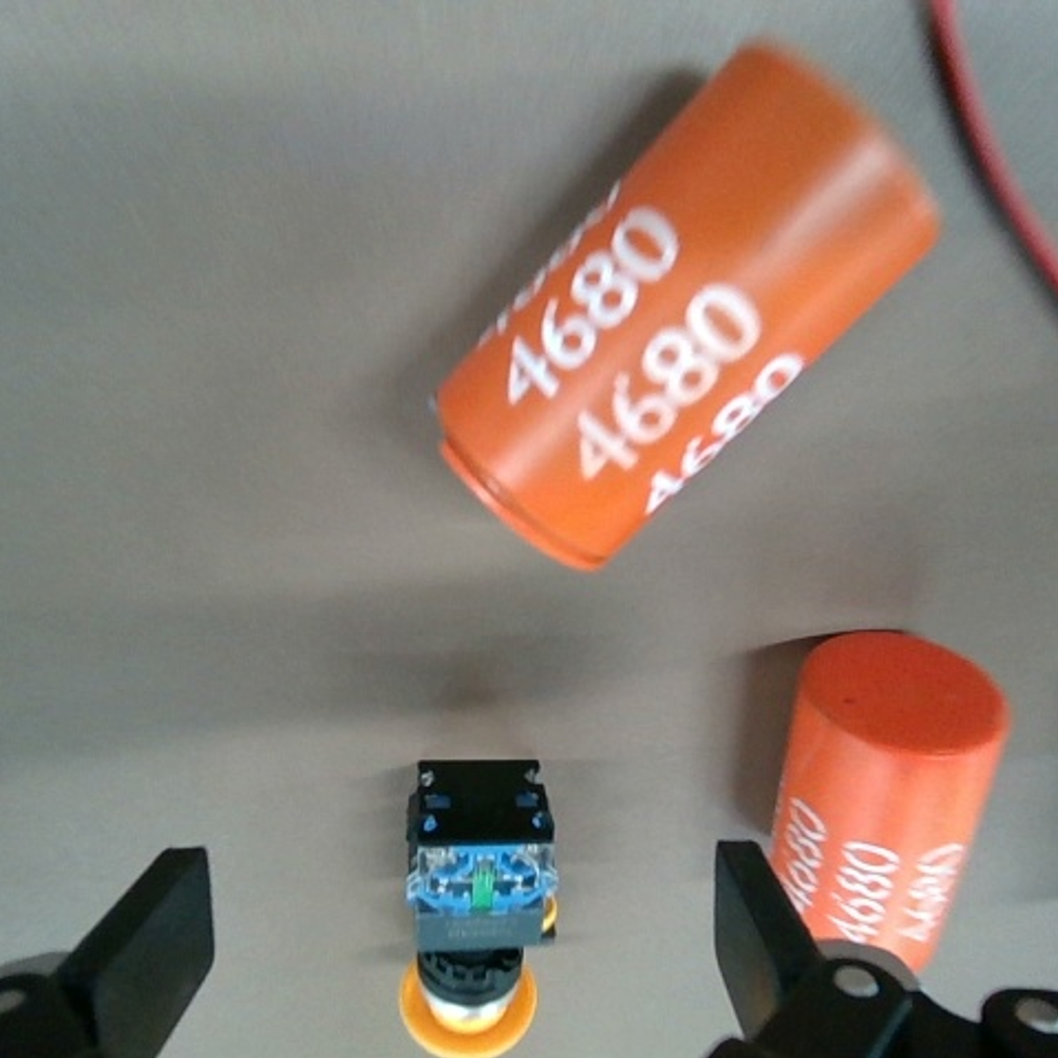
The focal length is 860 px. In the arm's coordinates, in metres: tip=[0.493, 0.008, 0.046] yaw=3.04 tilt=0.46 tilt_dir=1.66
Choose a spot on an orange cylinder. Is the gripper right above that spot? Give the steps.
Orange cylinder: pixel (767, 219)
Where the gripper would land: (457, 677)
Gap right in the image ≈ 0.051 m
Gap up in the image ≈ 0.113 m
Image right, in the arm's axes = (cos(yaw), sin(yaw)) = (cos(3.04), sin(3.04)) = (-0.995, 0.101)
Image up, in the arm's axes = (-sin(yaw), cos(yaw)) = (-0.101, -0.995)
Move = gap right × image right + gap up × image up = 0.051 × (-0.995, 0.101) + 0.113 × (-0.101, -0.995) = (-0.062, -0.107) m
Goal = tip + move = (0.493, 0.008) + (-0.062, -0.107) = (0.431, -0.099) m
Distance to move = √((-0.062)² + (-0.107)²) = 0.124 m
Lined up (within 0.02 m)? 0.124 ≥ 0.02, so no
